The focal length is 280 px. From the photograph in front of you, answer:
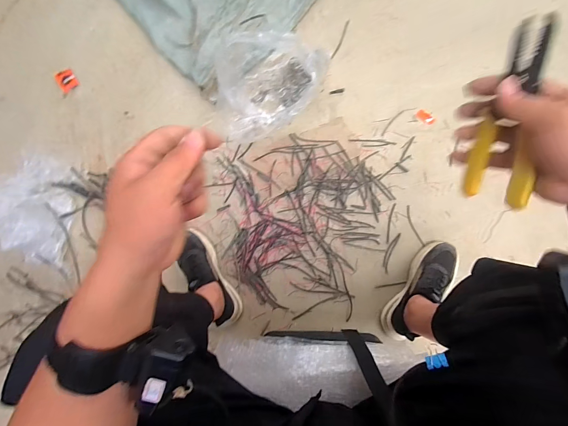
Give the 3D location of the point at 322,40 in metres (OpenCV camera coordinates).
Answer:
(0.106, -0.481, 0.794)

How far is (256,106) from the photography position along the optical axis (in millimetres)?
784

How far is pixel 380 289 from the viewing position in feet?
2.447

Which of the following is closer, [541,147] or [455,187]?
[541,147]

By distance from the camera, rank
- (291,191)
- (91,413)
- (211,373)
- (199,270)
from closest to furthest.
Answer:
(91,413), (211,373), (199,270), (291,191)

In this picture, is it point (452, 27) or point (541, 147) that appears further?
point (452, 27)

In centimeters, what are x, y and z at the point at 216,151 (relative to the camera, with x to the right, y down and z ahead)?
(-18.5, -16.8, 78.2)

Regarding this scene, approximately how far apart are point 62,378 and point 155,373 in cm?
6.3

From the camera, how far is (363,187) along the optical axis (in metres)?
0.760

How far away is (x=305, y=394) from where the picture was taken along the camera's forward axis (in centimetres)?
48.1

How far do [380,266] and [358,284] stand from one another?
0.249 ft

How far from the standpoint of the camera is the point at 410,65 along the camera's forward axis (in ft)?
2.586

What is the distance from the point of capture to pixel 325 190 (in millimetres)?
760

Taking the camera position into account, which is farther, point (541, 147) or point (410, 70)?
point (410, 70)

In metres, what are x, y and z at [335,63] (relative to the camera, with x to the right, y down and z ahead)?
(0.143, -0.415, 0.790)

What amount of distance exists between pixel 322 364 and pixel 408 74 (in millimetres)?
763

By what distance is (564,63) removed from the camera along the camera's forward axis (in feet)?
2.538

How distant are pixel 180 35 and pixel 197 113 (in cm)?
23.9

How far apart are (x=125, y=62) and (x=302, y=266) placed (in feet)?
2.527

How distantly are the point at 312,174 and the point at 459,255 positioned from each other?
0.430 metres

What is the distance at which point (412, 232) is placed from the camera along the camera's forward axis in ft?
2.452

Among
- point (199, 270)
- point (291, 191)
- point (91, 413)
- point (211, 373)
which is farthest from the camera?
point (291, 191)

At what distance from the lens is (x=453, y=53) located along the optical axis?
78.1 cm
